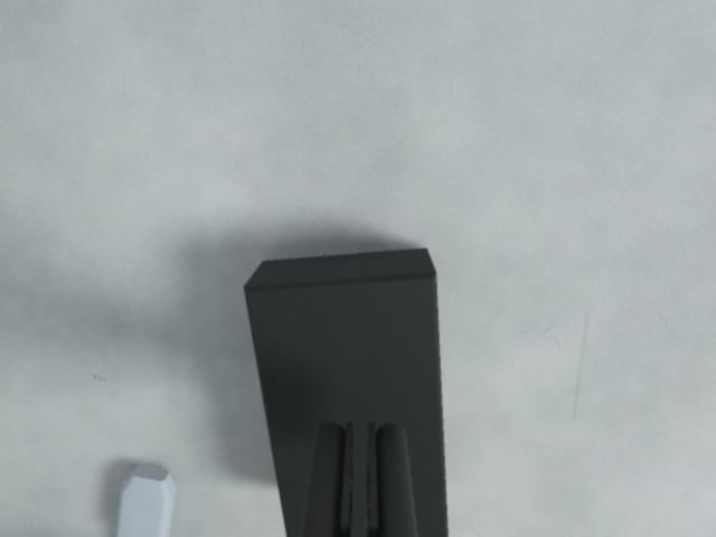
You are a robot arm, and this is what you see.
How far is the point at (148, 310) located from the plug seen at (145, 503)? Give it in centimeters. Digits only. 6.4
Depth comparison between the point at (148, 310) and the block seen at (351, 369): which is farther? point at (148, 310)
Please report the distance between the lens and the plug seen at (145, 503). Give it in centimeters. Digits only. 15.7
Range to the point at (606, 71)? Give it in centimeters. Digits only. 12.2
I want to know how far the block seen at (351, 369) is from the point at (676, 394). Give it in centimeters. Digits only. 10.2
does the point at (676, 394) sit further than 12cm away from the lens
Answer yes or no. Yes.
